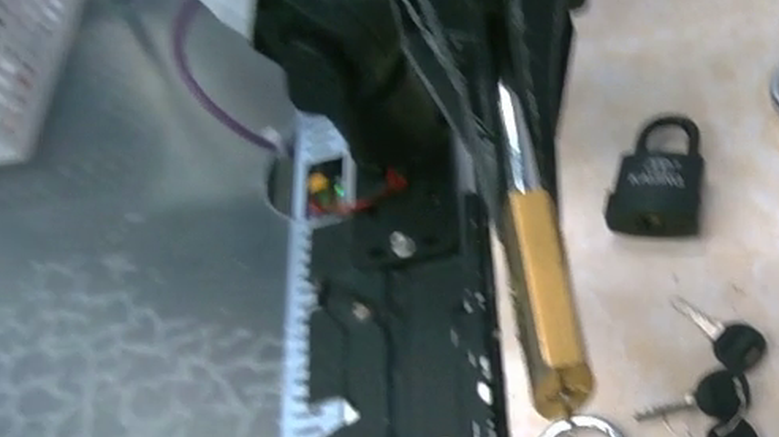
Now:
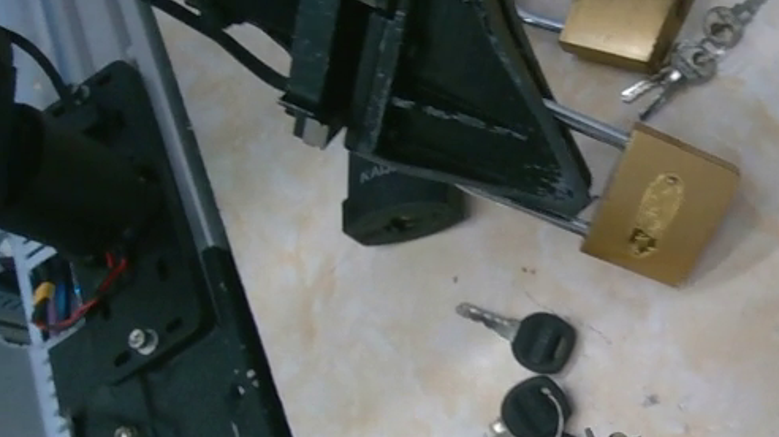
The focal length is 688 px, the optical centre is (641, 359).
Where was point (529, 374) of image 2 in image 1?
[721, 367]
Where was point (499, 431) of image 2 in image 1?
[689, 402]
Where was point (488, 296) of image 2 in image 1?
[700, 299]
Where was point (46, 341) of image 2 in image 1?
[308, 219]
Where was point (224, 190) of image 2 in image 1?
hidden
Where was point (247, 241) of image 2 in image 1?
hidden
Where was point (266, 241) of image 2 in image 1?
hidden
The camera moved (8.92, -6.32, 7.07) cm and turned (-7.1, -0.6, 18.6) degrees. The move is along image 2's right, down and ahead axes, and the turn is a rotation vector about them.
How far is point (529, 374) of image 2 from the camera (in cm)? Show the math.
In image 1: (721, 367)
Lens distortion: small
With the camera's turn undone = (721, 367) rotated by (7.1, 0.6, -18.6) degrees = (713, 255)
Shift in x = 713 - 529 = 184 px
Pixels from centre = 713 - 641 = 72 px
Depth = (focal length * move right - pixels from centre * move ahead) / shift = (688 * 8.92 - 72 * 7.07) / 184 = (6136.96 - 509.04) / 184 = 5627.92 / 184 = 30.6 cm
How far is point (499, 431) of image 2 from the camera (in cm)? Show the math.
In image 1: (689, 402)
Lens distortion: small
With the camera's turn undone = (689, 402) rotated by (7.1, 0.6, -18.6) degrees = (694, 299)
Shift in x = 694 - 499 = 195 px
Pixels from centre = 694 - 641 = 53 px
Depth = (focal length * move right - pixels from centre * move ahead) / shift = (688 * 8.92 - 53 * 7.07) / 195 = (6136.96 - 374.71) / 195 = 5762.25 / 195 = 29.6 cm
